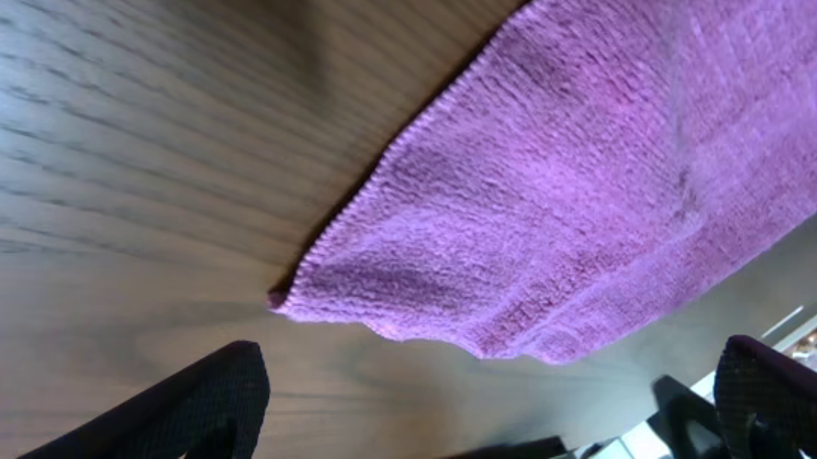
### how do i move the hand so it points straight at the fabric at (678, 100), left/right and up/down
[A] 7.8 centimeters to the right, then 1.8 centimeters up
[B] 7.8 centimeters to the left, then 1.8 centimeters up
A

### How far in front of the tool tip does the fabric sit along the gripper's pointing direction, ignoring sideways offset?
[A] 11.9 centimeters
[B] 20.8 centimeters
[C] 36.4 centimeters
A

